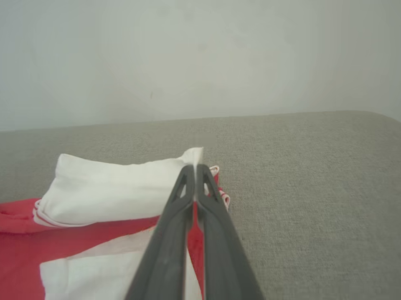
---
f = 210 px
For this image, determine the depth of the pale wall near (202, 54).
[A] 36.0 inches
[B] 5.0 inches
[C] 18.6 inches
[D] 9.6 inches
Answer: C
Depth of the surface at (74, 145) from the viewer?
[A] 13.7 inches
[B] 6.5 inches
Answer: A
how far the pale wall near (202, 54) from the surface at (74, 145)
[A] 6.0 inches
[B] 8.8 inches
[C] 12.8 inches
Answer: C
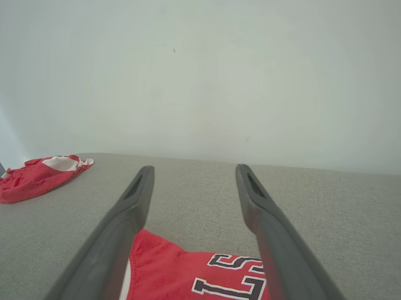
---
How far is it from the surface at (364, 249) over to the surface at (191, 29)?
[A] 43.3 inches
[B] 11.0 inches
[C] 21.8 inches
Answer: C
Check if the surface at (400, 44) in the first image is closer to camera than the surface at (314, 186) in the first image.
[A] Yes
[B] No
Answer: B
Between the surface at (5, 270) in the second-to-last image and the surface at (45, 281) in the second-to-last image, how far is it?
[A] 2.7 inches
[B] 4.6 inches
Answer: A
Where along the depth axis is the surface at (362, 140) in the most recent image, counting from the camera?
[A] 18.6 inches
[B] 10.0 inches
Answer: A
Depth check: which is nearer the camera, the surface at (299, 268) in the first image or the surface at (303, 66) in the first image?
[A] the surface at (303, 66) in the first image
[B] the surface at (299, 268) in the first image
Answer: B
